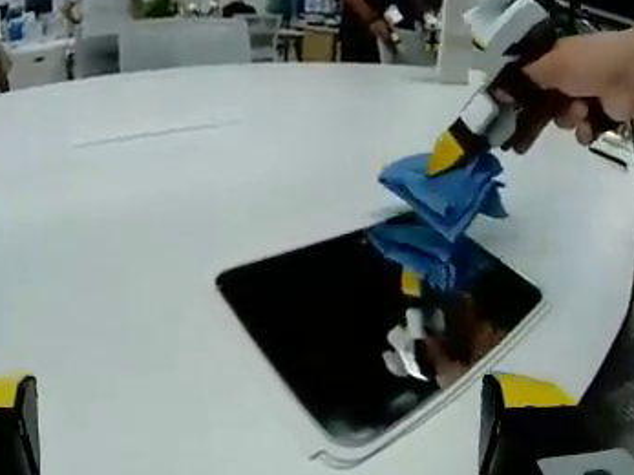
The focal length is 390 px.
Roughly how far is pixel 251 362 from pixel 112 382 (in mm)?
87

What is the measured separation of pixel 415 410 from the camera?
206 millimetres

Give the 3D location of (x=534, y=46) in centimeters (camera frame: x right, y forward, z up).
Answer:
(18.5, 25.2, 15.0)

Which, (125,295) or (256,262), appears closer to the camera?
(125,295)

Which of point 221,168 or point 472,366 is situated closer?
point 472,366

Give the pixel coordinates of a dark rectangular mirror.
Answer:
[368, 324]

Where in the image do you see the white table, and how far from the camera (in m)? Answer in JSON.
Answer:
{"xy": [73, 263], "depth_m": 0.280}

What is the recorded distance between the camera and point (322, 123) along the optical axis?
2.232 feet

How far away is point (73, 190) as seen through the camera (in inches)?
15.22

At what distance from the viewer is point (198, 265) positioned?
0.30 meters

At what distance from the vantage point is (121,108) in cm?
68.7

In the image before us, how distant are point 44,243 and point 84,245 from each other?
0.04m

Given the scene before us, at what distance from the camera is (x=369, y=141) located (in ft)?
2.02

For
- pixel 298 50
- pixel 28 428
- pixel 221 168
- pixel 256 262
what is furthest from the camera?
pixel 298 50

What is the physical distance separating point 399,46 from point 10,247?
1.73 meters

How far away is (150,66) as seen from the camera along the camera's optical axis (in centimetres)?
107.2

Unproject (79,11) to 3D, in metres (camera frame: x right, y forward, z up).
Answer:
(-1.516, 1.888, 1.517)

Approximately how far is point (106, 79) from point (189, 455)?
1.13 meters

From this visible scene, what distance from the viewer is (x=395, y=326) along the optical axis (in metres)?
0.26

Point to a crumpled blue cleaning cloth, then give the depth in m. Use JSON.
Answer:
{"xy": [443, 192], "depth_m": 0.329}
